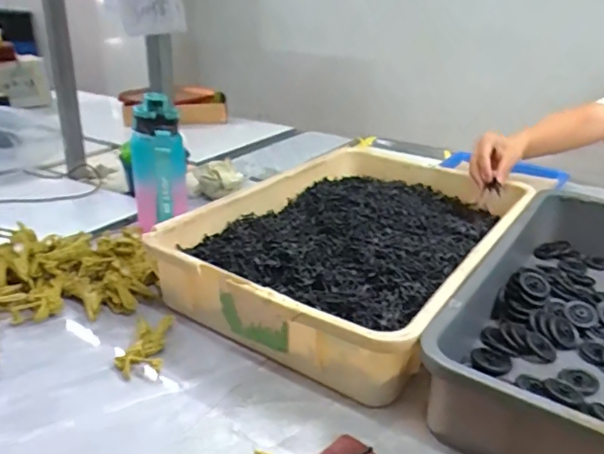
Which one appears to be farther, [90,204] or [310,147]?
[310,147]

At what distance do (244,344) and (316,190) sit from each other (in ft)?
1.174

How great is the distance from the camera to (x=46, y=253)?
710 mm

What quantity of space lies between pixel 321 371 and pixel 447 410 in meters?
0.136

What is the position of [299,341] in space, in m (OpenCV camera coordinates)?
(-0.003, 0.119, 0.544)

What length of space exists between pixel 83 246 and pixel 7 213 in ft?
1.060

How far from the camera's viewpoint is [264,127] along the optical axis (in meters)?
1.410

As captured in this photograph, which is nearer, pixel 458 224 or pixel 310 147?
pixel 458 224

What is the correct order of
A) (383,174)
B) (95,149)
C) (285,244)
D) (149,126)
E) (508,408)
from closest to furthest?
(508,408), (285,244), (149,126), (383,174), (95,149)

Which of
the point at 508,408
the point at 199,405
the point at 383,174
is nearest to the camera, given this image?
the point at 508,408

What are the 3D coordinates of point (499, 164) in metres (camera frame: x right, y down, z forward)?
(0.309, -0.098, 0.821)

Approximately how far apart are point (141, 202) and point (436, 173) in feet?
1.674

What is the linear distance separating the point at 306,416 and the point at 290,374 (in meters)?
0.058

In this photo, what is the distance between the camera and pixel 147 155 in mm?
796

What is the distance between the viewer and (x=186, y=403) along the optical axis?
0.522 meters

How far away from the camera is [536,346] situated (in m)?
0.592

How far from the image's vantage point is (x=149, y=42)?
2.777 feet

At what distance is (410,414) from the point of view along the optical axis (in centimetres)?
51.2

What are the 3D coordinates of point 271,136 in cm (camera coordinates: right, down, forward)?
(-8.0, -23.5, 136.9)

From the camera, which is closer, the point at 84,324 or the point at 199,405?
the point at 199,405

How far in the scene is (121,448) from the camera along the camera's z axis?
472 mm

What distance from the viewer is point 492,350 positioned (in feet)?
1.911

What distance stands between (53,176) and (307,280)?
2.300ft
